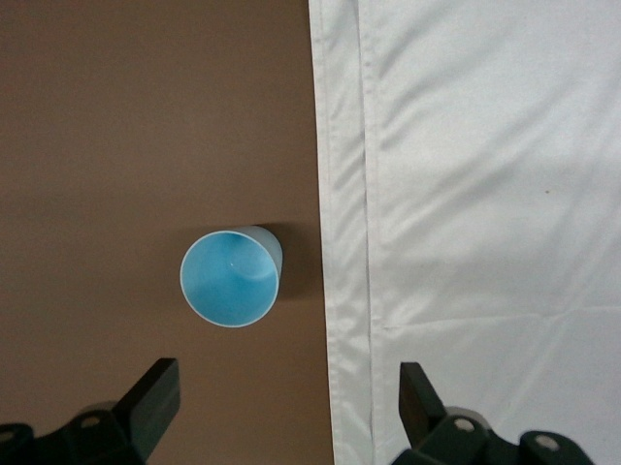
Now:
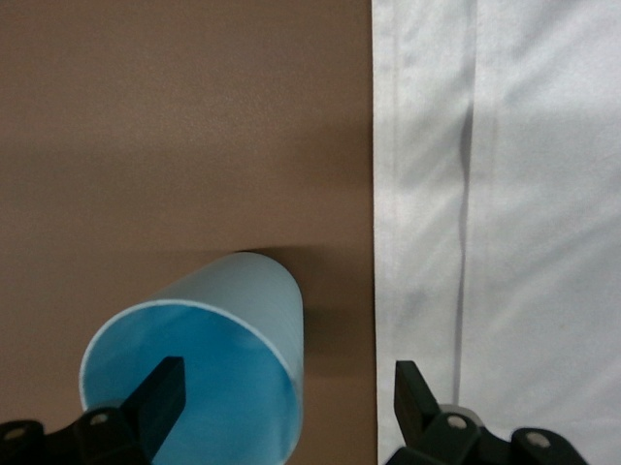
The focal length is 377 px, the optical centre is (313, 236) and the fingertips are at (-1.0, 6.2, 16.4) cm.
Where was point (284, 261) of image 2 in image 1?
[273, 231]
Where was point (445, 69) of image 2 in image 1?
[352, 132]
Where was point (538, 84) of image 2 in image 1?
[395, 140]
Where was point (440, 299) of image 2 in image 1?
[356, 252]
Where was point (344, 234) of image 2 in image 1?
[305, 216]
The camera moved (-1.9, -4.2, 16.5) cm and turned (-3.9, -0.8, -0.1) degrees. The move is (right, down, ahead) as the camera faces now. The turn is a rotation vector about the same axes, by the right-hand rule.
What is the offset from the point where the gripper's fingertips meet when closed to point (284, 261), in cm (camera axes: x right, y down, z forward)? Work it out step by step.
In image 1: (273, 231)
Lens distortion: small
Corrected for the turn = (273, 231) rotated by (3.9, 0.8, 0.1) degrees = (278, 205)
Shift in y = 205 - 261 = -56 px
Pixels from centre = 205 - 236 = -31 px
Depth = (focal length · move down - pixels from centre · move ahead) / shift = (377 · (-4.2) - (-31) · 16.5) / (-56) = (-1583.4 - (-511.5)) / (-56) = -1071.9 / (-56) = 19.1 cm
Right of the camera = (x - centre x) · depth / focal length = (284 - 313) · 19.1 / 377 = -1.5 cm
Down from the camera = (y - centre y) · depth / focal length = (261 - 236) · 19.1 / 377 = 1.3 cm
From the fingertips = (right, down, depth) - fingertips = (-1.5, 1.3, 19.1) - (-1.0, 6.2, 16.4) = (-0.5, -4.9, 2.7) cm
Between the fingers? no
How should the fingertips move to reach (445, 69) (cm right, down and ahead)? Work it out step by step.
In image 1: (352, 132)
Lens distortion: small
Corrected for the turn = (352, 132) rotated by (3.9, 0.8, 0.1) degrees = (358, 104)
Shift in x = 358 - 445 = -87 px
Pixels from centre = 358 - 313 = 45 px
Depth = (focal length · move right - pixels from centre · move ahead) / shift = (377 · (-1.9) - 45 · 16.5) / (-87) = (-716.3 - 742.5) / (-87) = -1458.8 / (-87) = 16.8 cm
Right of the camera = (x - centre x) · depth / focal length = (445 - 313) · 16.8 / 377 = 5.9 cm
Down from the camera = (y - centre y) · depth / focal length = (69 - 236) · 16.8 / 377 = -7.4 cm
From the fingertips = (right, down, depth) - fingertips = (5.9, -7.4, 16.8) - (-1.0, 6.2, 16.4) = (6.9, -13.6, 0.4) cm
Between the fingers? no
